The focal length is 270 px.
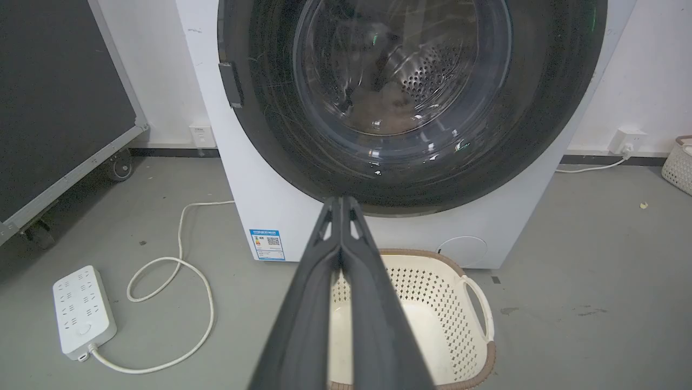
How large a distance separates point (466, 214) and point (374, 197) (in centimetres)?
21.2

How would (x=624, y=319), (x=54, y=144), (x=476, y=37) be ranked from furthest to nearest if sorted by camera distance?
(x=54, y=144) > (x=624, y=319) > (x=476, y=37)

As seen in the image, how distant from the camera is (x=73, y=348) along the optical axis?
0.505 m

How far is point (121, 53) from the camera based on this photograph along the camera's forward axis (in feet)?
3.021

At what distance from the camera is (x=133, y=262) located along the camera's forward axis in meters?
0.716

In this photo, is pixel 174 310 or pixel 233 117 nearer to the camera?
pixel 233 117

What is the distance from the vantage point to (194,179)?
1032mm

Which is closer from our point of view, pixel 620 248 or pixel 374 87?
pixel 374 87

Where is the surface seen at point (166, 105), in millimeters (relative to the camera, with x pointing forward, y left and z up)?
(1037, 718, 337)

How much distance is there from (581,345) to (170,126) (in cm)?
148.5

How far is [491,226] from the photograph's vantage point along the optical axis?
0.558m

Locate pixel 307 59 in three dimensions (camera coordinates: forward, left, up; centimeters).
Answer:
(40.2, 5.8, 19.9)

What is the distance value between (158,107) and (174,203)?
0.428 meters

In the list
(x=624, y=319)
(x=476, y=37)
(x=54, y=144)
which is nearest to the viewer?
(x=476, y=37)

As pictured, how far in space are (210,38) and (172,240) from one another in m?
0.640

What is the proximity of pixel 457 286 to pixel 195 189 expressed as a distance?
92.8 centimetres

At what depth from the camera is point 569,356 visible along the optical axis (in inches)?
20.13

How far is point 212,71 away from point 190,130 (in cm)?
84.0

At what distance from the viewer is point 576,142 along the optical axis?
1009mm

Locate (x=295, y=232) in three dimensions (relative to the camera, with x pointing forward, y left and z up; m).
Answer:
(0.602, 0.113, -0.098)

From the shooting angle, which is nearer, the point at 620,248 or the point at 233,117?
the point at 233,117

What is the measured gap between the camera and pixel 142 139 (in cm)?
113.2

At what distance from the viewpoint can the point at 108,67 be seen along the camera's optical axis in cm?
88.8
